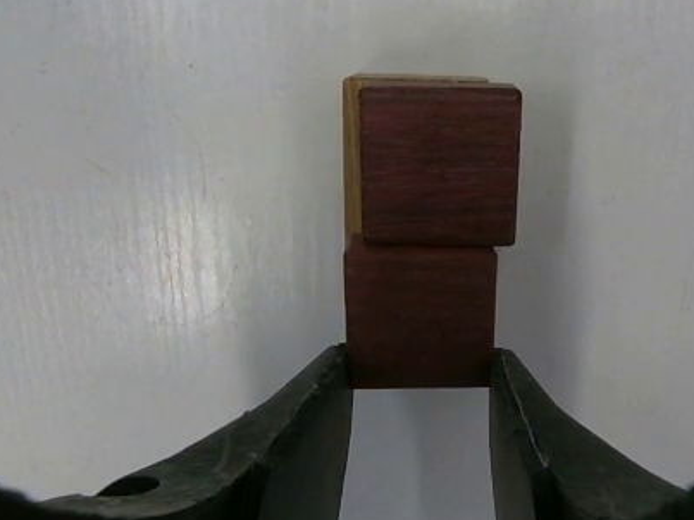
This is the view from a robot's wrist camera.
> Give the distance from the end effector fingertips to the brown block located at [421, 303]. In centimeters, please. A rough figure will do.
2 cm
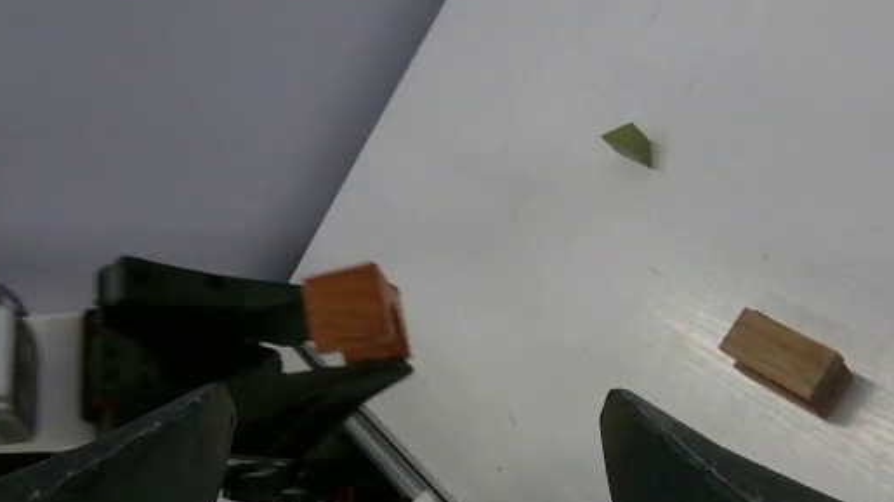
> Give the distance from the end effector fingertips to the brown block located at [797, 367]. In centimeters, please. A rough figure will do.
31 cm
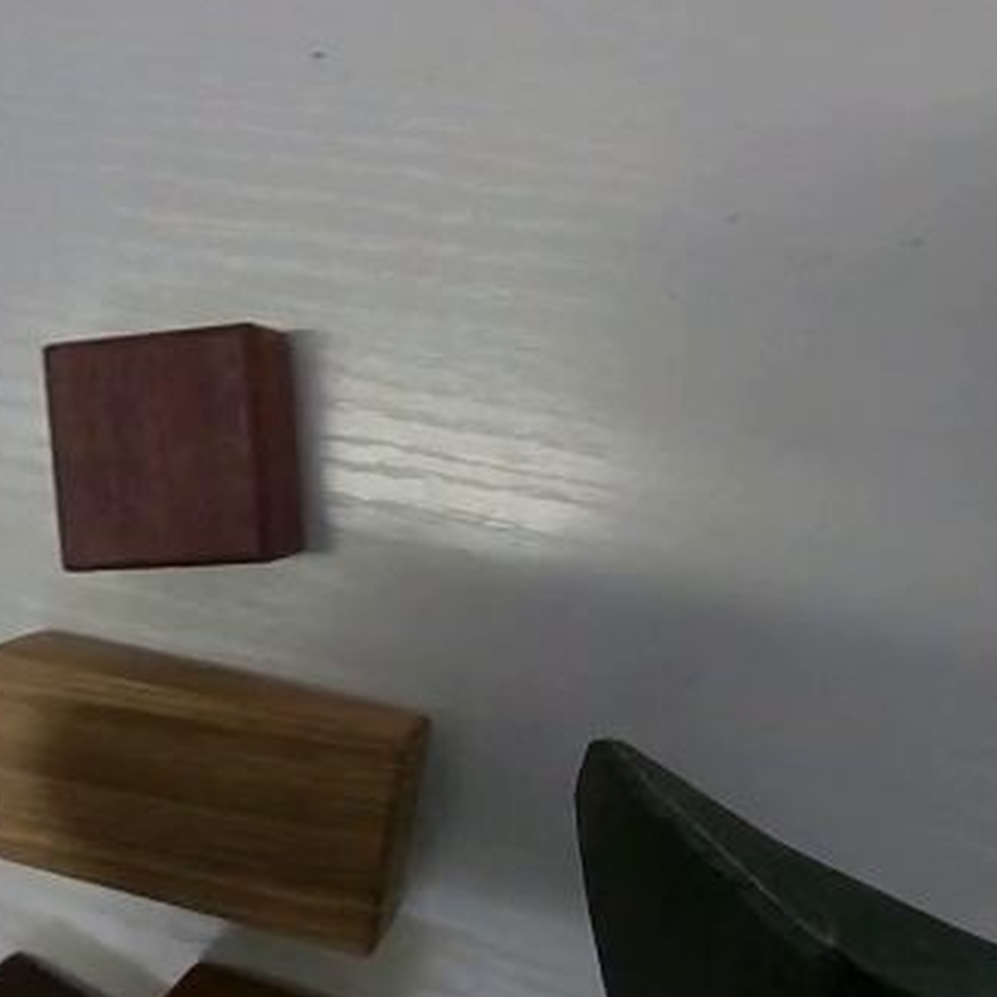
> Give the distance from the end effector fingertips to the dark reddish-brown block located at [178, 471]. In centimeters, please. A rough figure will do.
4 cm
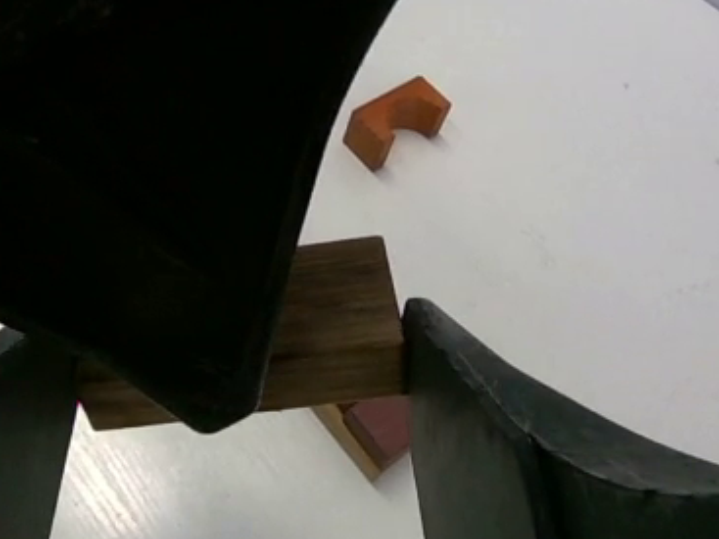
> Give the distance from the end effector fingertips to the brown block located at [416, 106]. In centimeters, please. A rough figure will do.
36 cm
